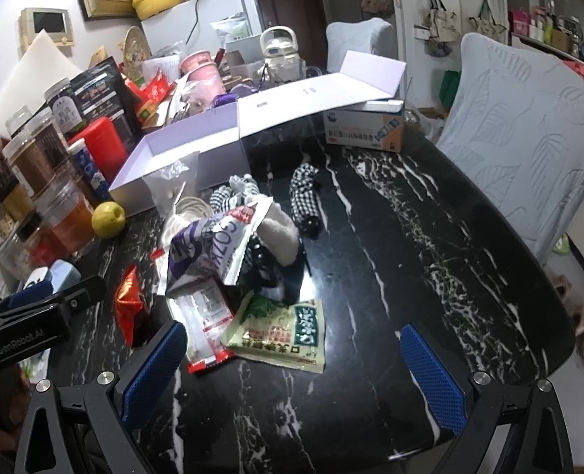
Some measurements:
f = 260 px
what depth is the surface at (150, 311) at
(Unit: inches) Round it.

9

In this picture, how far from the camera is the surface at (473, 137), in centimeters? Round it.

46

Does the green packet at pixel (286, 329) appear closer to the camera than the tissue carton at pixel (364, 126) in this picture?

yes

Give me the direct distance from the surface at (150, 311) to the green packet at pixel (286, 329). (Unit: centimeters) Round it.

15

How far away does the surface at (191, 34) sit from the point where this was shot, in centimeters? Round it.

81

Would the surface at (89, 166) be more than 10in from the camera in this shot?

yes

